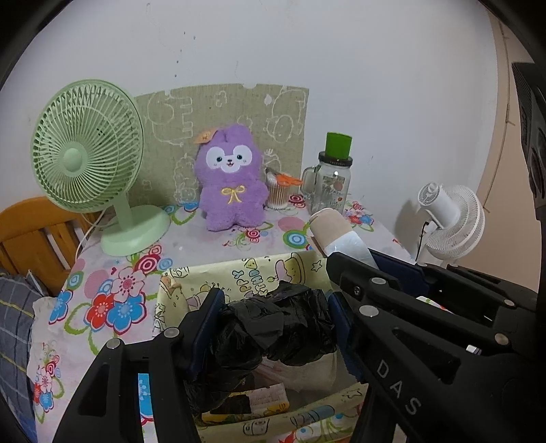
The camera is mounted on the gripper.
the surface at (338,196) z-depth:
421 mm.
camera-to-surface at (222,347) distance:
76 mm.
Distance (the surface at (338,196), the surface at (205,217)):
292 mm.
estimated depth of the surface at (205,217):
448 mm.
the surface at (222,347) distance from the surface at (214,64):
498 mm.
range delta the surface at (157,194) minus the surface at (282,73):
100 mm.
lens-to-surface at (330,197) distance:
424 mm.
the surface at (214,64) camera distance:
322 mm.
